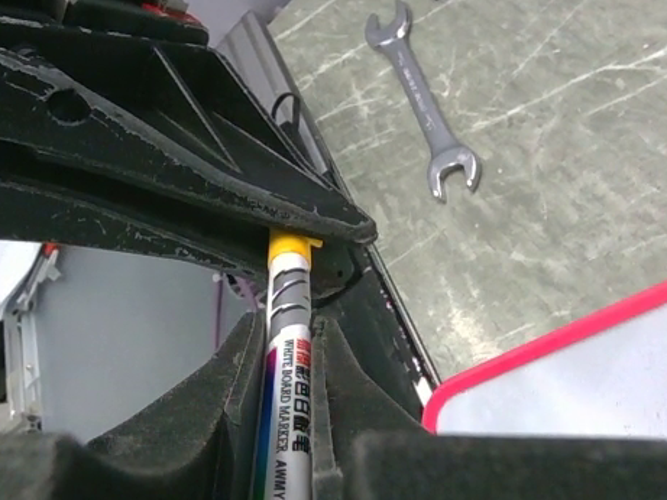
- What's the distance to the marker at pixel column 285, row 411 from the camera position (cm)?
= 10.8
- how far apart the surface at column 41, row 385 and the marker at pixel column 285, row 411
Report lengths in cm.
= 80.8
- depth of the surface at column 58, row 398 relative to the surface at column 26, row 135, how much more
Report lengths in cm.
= 63.8
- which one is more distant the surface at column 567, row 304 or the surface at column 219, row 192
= surface at column 567, row 304
